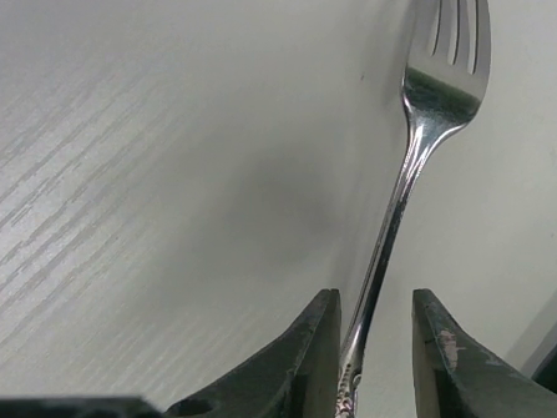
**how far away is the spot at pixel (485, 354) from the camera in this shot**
About 9.1 centimeters.

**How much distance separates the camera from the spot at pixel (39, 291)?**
About 15.3 centimeters.

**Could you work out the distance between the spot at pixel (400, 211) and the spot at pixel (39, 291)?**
About 10.2 centimeters.

